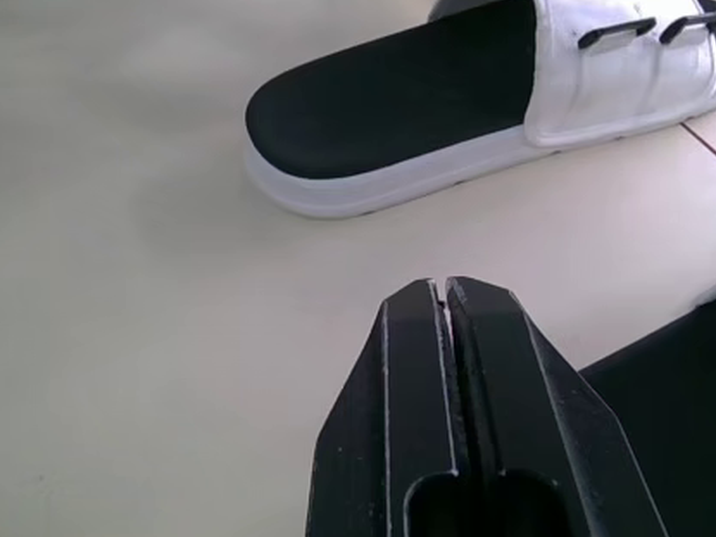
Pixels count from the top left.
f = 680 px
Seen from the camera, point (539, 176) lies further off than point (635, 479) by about 0.240 meters.
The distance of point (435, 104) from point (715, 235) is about 0.132 meters.
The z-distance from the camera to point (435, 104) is 0.296 meters.
